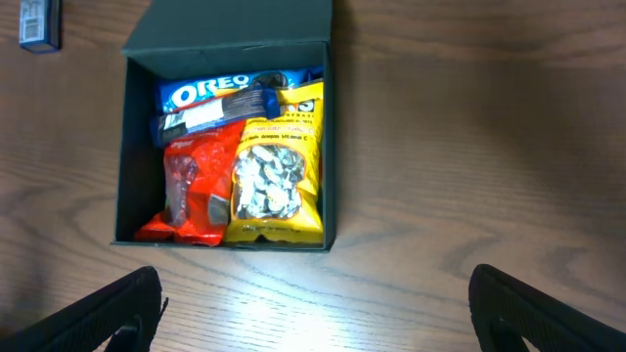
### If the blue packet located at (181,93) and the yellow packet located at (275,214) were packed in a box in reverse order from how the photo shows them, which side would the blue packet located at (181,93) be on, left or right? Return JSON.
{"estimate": "right"}

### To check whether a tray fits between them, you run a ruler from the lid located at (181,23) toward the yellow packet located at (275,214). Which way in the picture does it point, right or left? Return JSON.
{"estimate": "right"}

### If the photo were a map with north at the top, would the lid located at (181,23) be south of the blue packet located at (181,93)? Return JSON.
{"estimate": "no"}

